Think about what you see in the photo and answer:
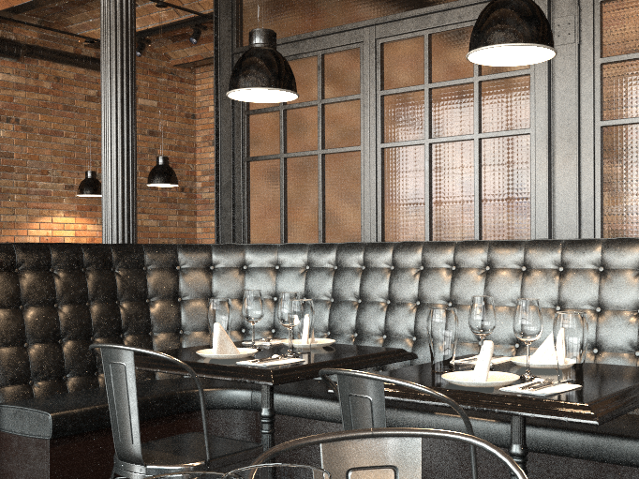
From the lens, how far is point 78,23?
30.1 ft

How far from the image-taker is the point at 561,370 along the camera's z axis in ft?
7.96

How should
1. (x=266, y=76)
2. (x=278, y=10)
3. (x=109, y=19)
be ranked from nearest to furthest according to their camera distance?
1. (x=266, y=76)
2. (x=109, y=19)
3. (x=278, y=10)

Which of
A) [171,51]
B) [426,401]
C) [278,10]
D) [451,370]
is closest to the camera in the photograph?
[426,401]

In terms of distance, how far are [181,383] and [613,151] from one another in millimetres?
2379

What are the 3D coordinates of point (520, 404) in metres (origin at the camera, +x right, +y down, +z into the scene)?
(0.53, 0.44, 2.17)

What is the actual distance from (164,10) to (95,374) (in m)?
5.22

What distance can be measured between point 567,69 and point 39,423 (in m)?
2.91

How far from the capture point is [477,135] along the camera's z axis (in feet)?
14.3

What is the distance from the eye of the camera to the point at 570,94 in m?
4.04

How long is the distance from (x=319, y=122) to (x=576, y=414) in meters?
3.28

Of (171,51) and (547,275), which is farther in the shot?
(171,51)

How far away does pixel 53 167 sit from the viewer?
9.18m

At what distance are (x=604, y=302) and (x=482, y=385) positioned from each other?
51.4 inches

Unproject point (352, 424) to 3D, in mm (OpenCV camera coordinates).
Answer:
(84, 464, 2076)

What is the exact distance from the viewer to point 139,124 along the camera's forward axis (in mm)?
10053

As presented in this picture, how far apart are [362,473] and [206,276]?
3.30m

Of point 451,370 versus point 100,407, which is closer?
point 451,370

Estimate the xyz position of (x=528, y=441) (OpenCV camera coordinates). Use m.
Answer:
(0.78, 0.75, 3.04)

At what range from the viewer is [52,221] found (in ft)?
30.0

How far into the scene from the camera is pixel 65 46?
30.6 ft

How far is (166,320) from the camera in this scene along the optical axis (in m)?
4.45

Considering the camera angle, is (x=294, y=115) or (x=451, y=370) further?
(x=294, y=115)
